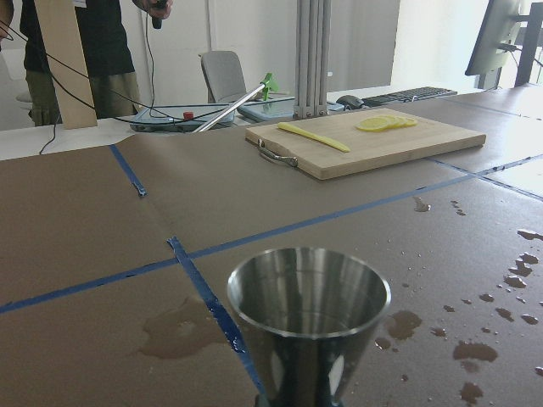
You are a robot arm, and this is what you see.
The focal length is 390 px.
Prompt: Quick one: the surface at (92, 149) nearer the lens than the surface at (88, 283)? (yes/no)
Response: no

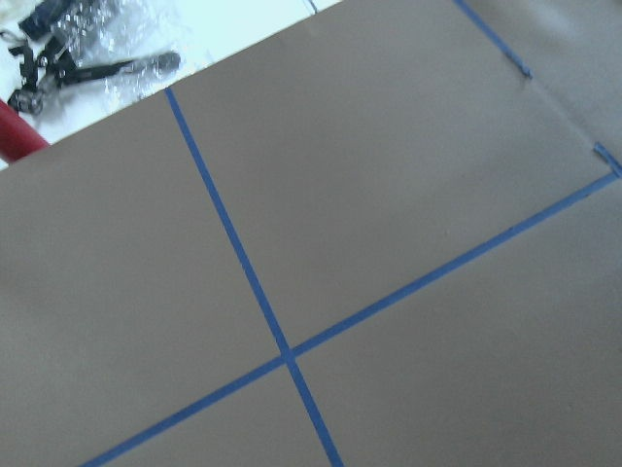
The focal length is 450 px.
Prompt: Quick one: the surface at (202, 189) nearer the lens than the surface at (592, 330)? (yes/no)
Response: no

